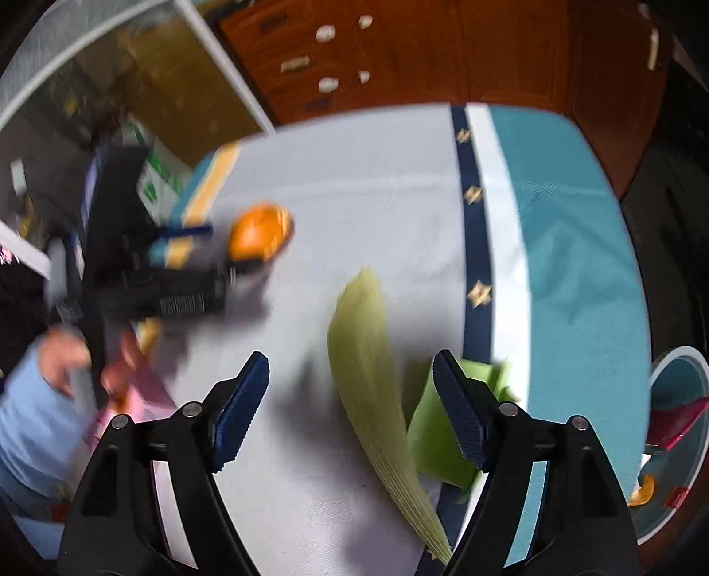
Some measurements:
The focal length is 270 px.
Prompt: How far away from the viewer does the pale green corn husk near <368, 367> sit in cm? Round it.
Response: 16 centimetres.

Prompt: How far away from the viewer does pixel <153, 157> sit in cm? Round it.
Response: 65 centimetres.

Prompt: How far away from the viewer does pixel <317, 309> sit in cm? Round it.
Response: 21 centimetres.

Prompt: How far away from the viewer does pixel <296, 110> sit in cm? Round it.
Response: 99 centimetres.

